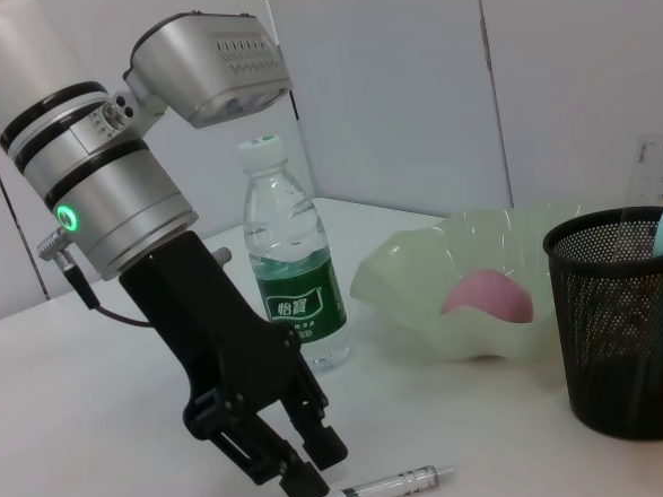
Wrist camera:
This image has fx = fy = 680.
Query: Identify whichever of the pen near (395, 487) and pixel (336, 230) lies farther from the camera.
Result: Pixel (336, 230).
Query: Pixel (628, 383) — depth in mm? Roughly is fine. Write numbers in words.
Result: Three hundred fifty-four millimetres.
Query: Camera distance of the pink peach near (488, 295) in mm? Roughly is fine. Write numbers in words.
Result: Four hundred sixty-seven millimetres.
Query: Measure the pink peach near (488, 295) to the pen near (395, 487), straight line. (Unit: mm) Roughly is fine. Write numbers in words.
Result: One hundred fifty-three millimetres.
